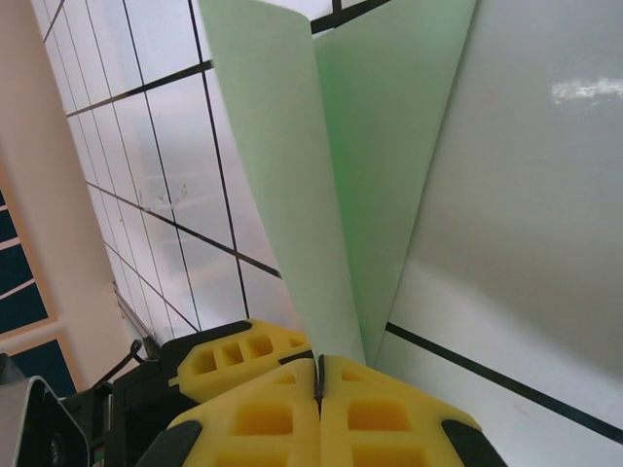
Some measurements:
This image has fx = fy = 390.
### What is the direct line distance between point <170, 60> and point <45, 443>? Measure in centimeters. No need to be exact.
19 centimetres.

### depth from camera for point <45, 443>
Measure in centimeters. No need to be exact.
10 centimetres.

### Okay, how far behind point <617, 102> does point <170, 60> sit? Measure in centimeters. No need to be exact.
15 centimetres.

